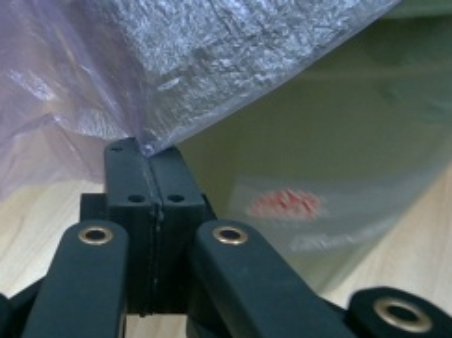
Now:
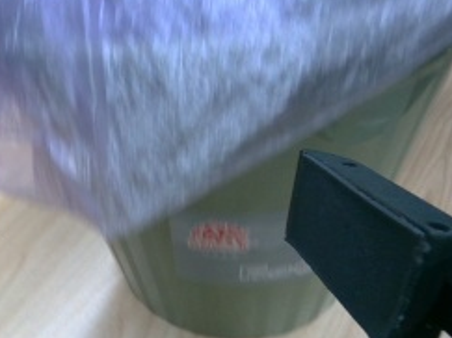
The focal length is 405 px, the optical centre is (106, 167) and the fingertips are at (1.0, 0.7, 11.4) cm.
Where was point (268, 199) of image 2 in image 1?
[339, 169]
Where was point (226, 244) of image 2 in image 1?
[292, 212]
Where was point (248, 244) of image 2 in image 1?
[318, 212]
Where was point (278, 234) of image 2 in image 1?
[350, 203]
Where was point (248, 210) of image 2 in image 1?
[320, 180]
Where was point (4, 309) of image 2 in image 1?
[5, 277]
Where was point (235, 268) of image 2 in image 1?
[290, 237]
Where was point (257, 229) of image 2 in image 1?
[331, 198]
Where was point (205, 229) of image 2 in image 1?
[274, 197]
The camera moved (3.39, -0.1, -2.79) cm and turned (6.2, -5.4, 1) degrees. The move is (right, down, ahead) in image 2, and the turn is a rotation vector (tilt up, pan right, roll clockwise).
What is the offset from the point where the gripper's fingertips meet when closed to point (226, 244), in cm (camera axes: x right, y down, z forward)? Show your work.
In image 1: (292, 212)
Lens distortion: small
With the camera's turn undone = (292, 212) rotated by (-6.2, 5.4, -1) degrees = (346, 257)
Shift in x = 346 - 226 = 120 px
Pixels from centre = 346 - 106 = 240 px
Depth = (focal length * move right - pixels from centre * move ahead) / shift = (405 * 3.39 - 240 * (-2.79)) / 120 = (1372.95 - (-669.6)) / 120 = 2042.55 / 120 = 17.0 cm
Right of the camera = (x - centre x) * depth / focal length = (226 - 106) * 17.0 / 405 = 5.0 cm
Down from the camera = (y - centre y) * depth / focal length = (244 - 167) * 17.0 / 405 = 3.2 cm
Offset = (right, down, depth) - fingertips = (5.0, 3.2, 17.0) - (1.0, 0.7, 11.4) = (4.0, 2.5, 5.6) cm
If I closed now, would that point be between the fingertips? no
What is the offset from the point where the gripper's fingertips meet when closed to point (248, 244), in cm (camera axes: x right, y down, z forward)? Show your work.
In image 1: (318, 212)
Lens distortion: small
With the camera's turn undone = (318, 212) rotated by (-6.2, 5.4, -1) degrees = (375, 257)
Shift in x = 375 - 248 = 127 px
Pixels from centre = 375 - 106 = 269 px
Depth = (focal length * move right - pixels from centre * move ahead) / shift = (405 * 3.39 - 269 * (-2.79)) / 127 = (1372.95 - (-750.51)) / 127 = 2123.46 / 127 = 16.7 cm
Right of the camera = (x - centre x) * depth / focal length = (248 - 106) * 16.7 / 405 = 5.9 cm
Down from the camera = (y - centre y) * depth / focal length = (244 - 167) * 16.7 / 405 = 3.2 cm
Offset = (right, down, depth) - fingertips = (5.9, 3.2, 16.7) - (1.0, 0.7, 11.4) = (4.9, 2.5, 5.3) cm
If I closed now, would that point be between the fingertips? no
